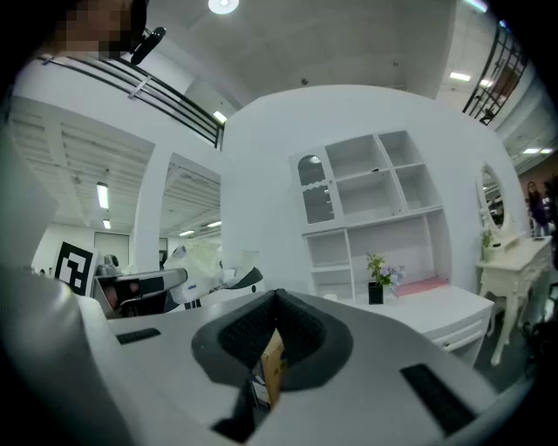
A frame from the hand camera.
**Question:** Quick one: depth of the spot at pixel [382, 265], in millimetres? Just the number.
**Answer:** 683

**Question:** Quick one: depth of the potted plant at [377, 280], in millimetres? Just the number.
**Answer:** 667

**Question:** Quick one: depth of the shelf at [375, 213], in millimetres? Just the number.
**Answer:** 893

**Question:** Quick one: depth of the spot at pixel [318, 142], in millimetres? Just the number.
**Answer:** 1178

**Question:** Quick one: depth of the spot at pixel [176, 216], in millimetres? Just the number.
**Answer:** 3399

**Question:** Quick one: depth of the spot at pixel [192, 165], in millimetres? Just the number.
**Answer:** 1413

